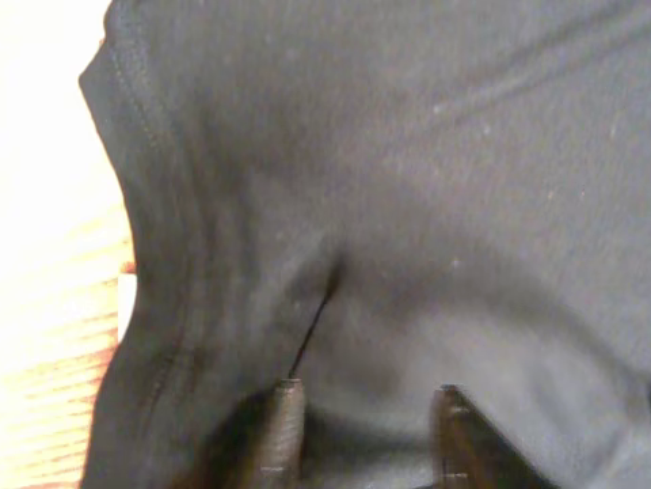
the spot at [552, 321] depth value: 18.7 cm
the spot at [639, 226] ↔ the spot at [323, 431] distance: 16.7 cm
the spot at [323, 431] depth estimate: 18.3 cm
camera range to the spot at [624, 200]: 18.5 cm
the spot at [552, 321] ↔ the spot at [624, 200] distance: 6.3 cm
real distance the spot at [429, 390] to the spot at [220, 310]: 9.3 cm
